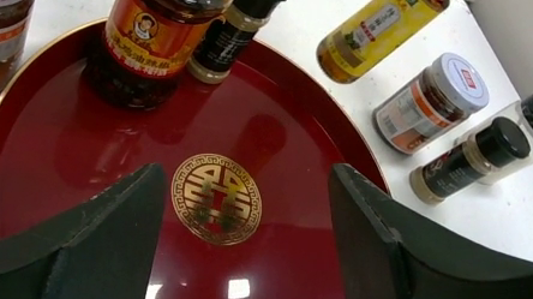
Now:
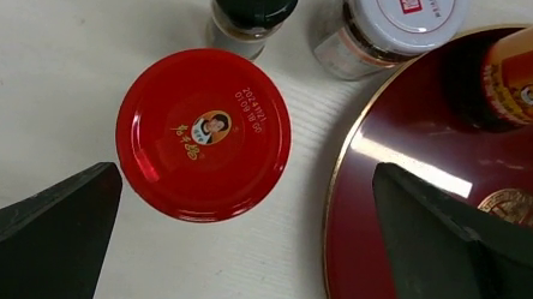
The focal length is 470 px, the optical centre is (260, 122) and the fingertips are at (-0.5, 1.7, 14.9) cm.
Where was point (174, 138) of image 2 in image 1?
out of view
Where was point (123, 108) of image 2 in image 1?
out of view
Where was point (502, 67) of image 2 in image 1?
[114, 22]
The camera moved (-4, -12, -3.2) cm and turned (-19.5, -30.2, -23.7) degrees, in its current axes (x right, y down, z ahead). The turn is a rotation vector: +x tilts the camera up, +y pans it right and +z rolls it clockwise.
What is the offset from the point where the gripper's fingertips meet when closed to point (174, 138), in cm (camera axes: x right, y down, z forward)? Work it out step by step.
In image 1: out of view, so can't triangulate
Depth ≈ 17.3 cm
Right of the camera = (x − centre x) × depth ÷ focal length = (174 − 260) × 17.3 ÷ 470 = -3.2 cm
Down from the camera = (y − centre y) × depth ÷ focal length = (138 − 122) × 17.3 ÷ 470 = 0.6 cm
Offset = (right, down, depth) − fingertips = (-3.2, 0.6, 17.3) − (-0.5, 1.7, 14.9) = (-2.7, -1.1, 2.4) cm
Between the fingers? no
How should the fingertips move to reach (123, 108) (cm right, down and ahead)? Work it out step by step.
In image 1: out of view, so can't triangulate
Depth ≈ 17.2 cm
Right of the camera = (x − centre x) × depth ÷ focal length = (123 − 260) × 17.2 ÷ 470 = -5.0 cm
Down from the camera = (y − centre y) × depth ÷ focal length = (108 − 122) × 17.2 ÷ 470 = -0.5 cm
Offset = (right, down, depth) − fingertips = (-5.0, -0.5, 17.2) − (-0.5, 1.7, 14.9) = (-4.5, -2.2, 2.3) cm
Between the fingers? no
